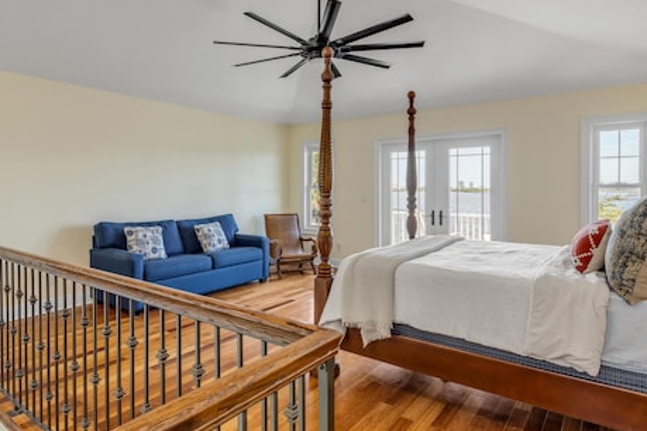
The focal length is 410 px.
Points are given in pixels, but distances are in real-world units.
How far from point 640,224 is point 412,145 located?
89.0 inches

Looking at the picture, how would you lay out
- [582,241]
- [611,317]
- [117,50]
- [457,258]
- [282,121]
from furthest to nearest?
[282,121] → [117,50] → [457,258] → [582,241] → [611,317]

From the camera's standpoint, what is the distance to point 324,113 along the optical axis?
2757 millimetres

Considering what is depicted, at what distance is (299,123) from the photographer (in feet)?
22.1

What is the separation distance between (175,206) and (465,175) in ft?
12.5

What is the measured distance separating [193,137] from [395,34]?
2959mm

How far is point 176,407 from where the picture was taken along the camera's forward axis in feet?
2.62

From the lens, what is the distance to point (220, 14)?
151 inches

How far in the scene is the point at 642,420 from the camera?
191 centimetres

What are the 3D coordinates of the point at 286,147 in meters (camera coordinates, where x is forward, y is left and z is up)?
(6.93, 0.63, 1.17)

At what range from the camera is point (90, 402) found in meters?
2.51

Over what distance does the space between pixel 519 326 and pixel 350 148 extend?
4476 mm

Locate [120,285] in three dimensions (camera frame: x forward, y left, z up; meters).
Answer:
(1.62, 0.81, -0.27)

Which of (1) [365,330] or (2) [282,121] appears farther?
(2) [282,121]

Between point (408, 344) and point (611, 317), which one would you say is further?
point (408, 344)

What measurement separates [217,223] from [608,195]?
4541 mm

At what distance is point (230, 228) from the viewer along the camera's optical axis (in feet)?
18.4

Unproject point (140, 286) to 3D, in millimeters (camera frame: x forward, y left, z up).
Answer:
(1567, 703, -270)

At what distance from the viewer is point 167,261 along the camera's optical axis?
4.26m

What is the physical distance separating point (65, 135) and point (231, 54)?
1.98 meters

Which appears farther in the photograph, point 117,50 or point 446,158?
point 446,158

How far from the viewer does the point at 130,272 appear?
3887mm

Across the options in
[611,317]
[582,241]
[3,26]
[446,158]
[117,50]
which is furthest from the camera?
[446,158]
